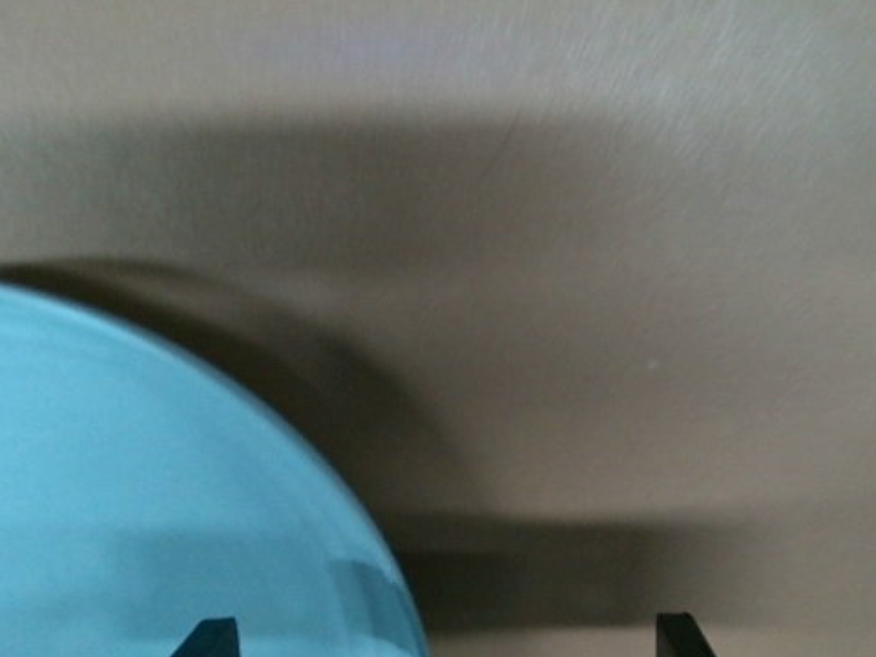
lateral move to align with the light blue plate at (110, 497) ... 0.077 m to the left
